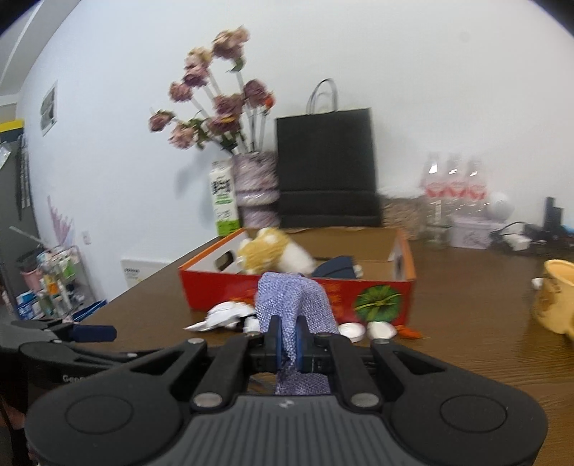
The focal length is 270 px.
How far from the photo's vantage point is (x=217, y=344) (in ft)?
1.05

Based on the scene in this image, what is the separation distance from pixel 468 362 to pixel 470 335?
2.09 inches

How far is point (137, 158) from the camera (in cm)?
96.6

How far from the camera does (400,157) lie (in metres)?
0.64

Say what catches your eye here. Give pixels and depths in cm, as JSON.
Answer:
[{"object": "bottle labels", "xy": [453, 189], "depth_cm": 57.4}, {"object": "purple cloth", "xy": [292, 299], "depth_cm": 15.6}]

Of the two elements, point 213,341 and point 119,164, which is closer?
point 213,341

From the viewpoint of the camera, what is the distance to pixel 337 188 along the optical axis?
0.63m

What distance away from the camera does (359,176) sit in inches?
23.48

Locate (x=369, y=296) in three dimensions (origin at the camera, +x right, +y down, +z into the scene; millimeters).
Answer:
(96, 45, 302)

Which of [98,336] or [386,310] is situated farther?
[386,310]

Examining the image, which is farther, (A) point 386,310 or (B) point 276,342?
(A) point 386,310

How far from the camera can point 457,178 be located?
57.3cm

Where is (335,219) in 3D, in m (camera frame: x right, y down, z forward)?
(0.120, -0.099, 0.658)

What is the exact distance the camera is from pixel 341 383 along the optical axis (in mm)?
64

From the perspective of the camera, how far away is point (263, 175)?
688 millimetres

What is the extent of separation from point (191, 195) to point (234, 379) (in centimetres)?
96.7

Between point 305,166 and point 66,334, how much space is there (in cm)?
60.8

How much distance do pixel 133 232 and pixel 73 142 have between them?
801 mm
